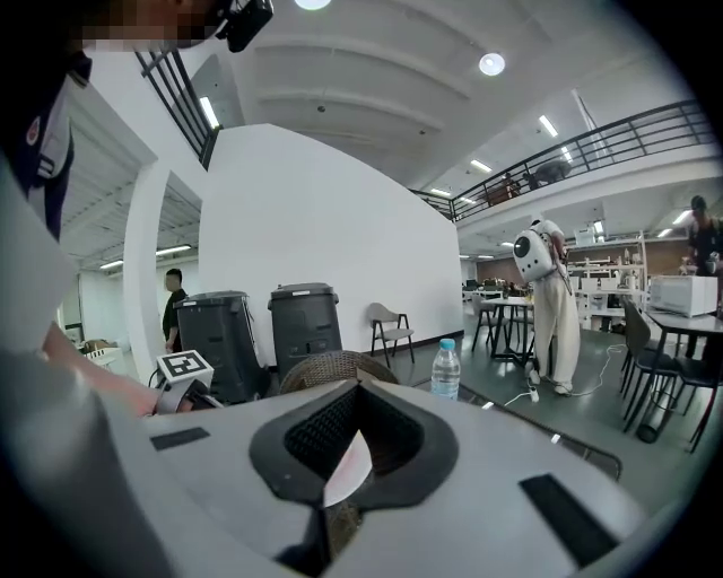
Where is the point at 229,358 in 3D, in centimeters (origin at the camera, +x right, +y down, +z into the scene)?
(-99.8, 47.8, 105.3)

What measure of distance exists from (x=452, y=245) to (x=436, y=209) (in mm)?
2540

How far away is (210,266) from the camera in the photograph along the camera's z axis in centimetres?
150.8

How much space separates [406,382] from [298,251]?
1.786 meters

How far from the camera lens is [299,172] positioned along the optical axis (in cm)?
179.4

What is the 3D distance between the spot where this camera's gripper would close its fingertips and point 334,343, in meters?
1.317

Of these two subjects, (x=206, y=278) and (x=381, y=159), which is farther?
(x=381, y=159)

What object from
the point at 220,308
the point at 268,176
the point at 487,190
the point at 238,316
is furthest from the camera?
the point at 487,190

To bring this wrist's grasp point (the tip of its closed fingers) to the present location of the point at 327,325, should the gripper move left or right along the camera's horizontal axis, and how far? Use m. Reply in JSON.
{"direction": "left", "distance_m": 0.271}

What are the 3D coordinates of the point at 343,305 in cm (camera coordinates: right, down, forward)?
(-21.8, 12.3, 200.0)

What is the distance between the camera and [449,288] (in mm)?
2600

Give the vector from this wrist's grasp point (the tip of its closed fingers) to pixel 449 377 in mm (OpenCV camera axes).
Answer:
(188, 119, 207)

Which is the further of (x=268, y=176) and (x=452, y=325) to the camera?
(x=452, y=325)

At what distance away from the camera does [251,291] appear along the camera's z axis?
5.425 feet

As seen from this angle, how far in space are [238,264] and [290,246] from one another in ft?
2.005

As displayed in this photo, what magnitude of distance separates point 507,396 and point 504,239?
527.7 cm

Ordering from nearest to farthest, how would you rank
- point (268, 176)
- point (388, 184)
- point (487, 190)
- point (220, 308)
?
point (220, 308) < point (268, 176) < point (388, 184) < point (487, 190)

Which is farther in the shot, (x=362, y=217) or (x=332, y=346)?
(x=362, y=217)

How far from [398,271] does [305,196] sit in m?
1.512

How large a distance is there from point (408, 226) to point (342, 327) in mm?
1683

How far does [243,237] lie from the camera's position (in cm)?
161.8

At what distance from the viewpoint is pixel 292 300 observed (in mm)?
1205

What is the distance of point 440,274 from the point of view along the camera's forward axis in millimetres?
2527

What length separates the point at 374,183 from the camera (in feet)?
7.014

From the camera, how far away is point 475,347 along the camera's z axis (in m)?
2.011

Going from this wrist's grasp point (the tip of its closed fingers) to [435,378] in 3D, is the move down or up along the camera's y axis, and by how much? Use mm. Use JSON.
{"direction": "down", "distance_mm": 130}

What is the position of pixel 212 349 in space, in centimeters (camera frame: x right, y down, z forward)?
(-109.9, 40.0, 98.6)
